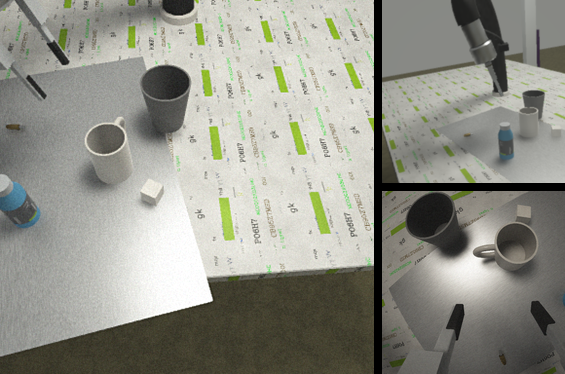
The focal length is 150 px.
1. What's the depth to the plug at (502, 358) (mm)?
About 264mm.
2. How far are the plug at (502, 358) and the block at (523, 213) from each other (mm)?
About 292mm.
3. Do you think the mug at (511, 246) or the spot at pixel (527, 236) is closer to the camera?
The spot at pixel (527, 236).
4. Looking from the camera, how much further away is the spot at pixel (459, 223) than the block at (523, 213) (mm)?
About 46mm.
5. Please tell me the depth of the cup at (433, 220) as seen from the camera. [mm]
About 274mm.
6. Tell me the distance from the viewpoint to the spot at pixel (386, 343). [mm]
About 313mm.
7. How much distance separates the camera from the spot at pixel (414, 219) (mm)?
About 228mm.
